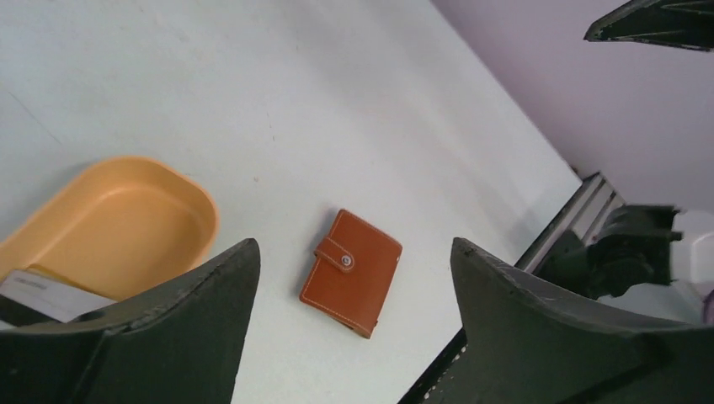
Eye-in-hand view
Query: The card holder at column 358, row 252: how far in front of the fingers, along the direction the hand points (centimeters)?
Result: 10.4
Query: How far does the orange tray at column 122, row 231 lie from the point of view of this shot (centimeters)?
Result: 28.2
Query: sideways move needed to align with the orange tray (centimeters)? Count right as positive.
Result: -18.4
